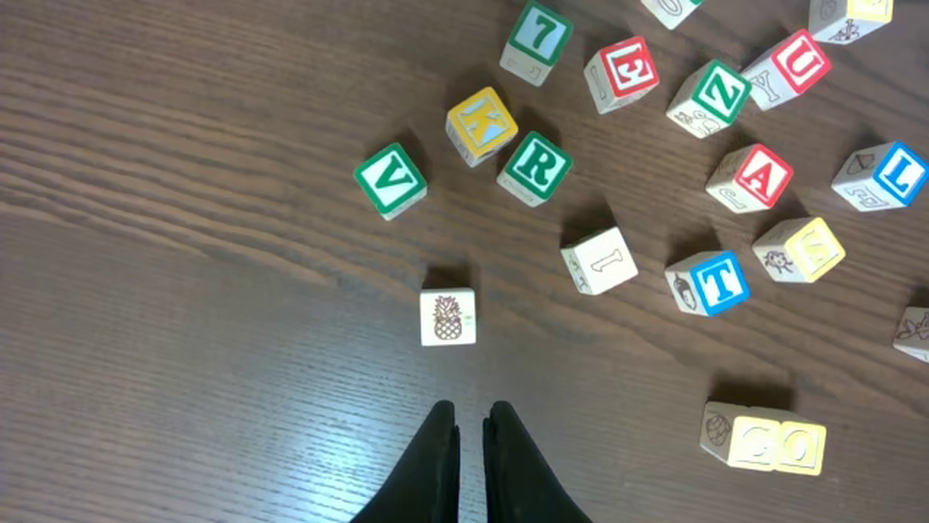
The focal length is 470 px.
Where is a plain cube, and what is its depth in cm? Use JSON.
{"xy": [598, 259], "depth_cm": 26.8}
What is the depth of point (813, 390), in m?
0.312
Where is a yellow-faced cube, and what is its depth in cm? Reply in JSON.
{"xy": [482, 130], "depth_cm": 26.2}
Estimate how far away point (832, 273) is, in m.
0.314
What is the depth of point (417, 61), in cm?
29.0
